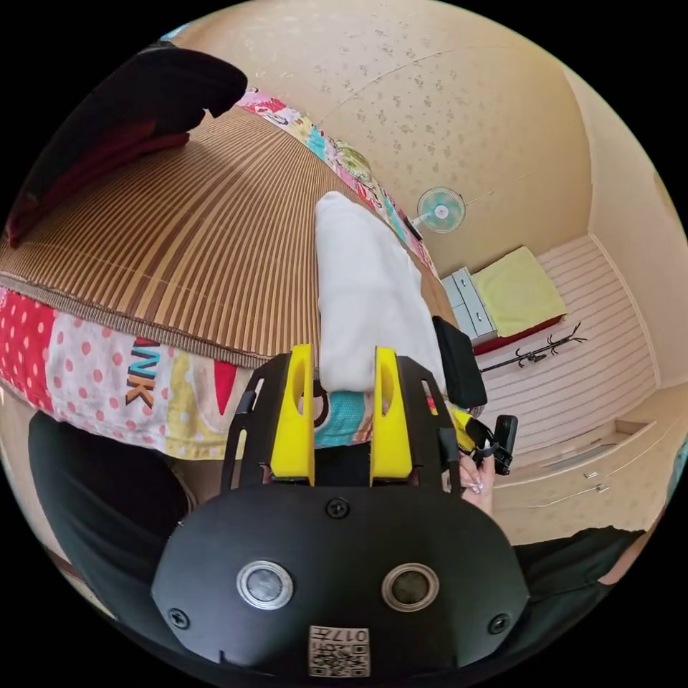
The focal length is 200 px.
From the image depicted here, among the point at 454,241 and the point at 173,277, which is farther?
the point at 454,241

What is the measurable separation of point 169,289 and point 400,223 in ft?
5.530

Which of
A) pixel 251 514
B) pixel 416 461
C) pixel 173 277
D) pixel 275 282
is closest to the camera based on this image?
pixel 251 514

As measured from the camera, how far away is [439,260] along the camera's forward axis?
2.378 metres

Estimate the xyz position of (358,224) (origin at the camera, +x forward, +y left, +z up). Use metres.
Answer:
(0.348, -0.024, 0.242)

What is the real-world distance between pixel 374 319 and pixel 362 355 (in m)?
0.061

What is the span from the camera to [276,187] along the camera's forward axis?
354 millimetres

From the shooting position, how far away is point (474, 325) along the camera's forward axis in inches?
90.59

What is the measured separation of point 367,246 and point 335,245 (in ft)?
0.183

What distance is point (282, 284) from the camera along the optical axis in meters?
0.278

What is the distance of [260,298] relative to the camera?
24.3cm

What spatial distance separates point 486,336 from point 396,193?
1.993 metres

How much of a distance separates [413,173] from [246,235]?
196.4 cm

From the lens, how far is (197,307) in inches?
6.77

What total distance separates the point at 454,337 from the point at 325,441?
32.24 inches

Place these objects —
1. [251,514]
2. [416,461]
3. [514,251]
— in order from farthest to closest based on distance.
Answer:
[514,251] > [416,461] > [251,514]

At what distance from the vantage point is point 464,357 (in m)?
0.873

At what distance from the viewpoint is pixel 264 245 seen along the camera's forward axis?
27.6cm

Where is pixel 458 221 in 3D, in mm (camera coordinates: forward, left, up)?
(1440, -1009, 1159)

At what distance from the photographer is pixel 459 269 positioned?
2522 mm

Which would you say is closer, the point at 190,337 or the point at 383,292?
the point at 190,337

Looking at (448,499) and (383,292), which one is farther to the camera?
(383,292)

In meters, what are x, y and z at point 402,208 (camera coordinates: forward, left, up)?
(1.714, -0.570, 1.437)
